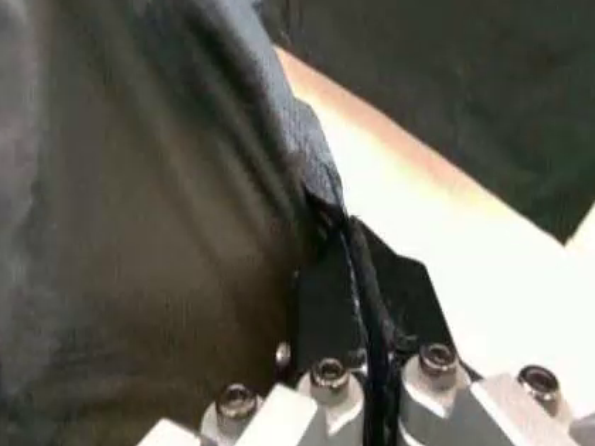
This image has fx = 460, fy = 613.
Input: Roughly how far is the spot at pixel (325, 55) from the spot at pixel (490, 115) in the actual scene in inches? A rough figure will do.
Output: As the crow flies, the spot at pixel (325, 55) to the spot at pixel (490, 115) is 4 in.
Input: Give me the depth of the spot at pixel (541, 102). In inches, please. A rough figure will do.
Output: The image puts the spot at pixel (541, 102) at a depth of 10 in.
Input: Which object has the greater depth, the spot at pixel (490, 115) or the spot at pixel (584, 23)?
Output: Between the spot at pixel (490, 115) and the spot at pixel (584, 23), the one lying at greater depth is the spot at pixel (490, 115).
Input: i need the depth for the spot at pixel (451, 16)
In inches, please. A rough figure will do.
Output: From the look of it, the spot at pixel (451, 16) is 10 in from the camera.
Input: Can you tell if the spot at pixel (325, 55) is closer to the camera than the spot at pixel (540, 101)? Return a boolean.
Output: False
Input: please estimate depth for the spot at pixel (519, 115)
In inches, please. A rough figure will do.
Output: In camera coordinates, the spot at pixel (519, 115) has a depth of 10 in.
